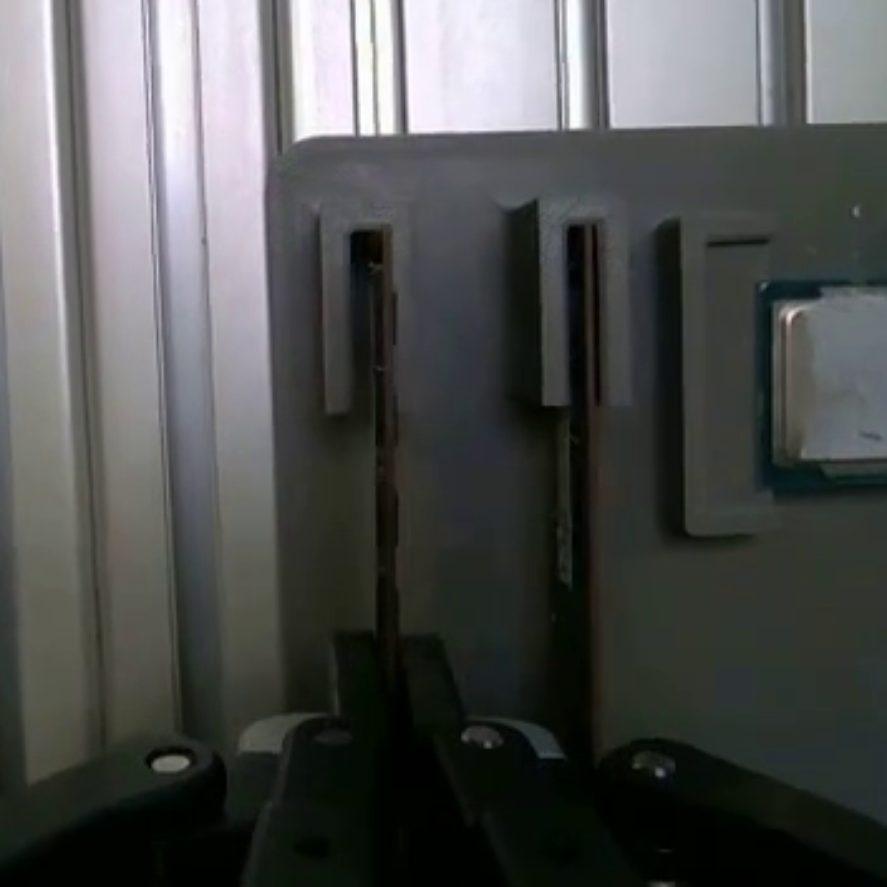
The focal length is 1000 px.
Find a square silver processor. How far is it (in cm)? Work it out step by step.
Pixel: (858, 351)
Edge pixels: (861, 288), (861, 469)
Apparent size = 469 - 288 = 181 px
Physical size ~ 3.3 cm
Depth = focal length * physical size / apparent size = 1000 * 3.3 / 181 = 18.2 cm
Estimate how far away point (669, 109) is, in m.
0.191
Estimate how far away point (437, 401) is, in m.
0.184
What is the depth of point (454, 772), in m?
0.110
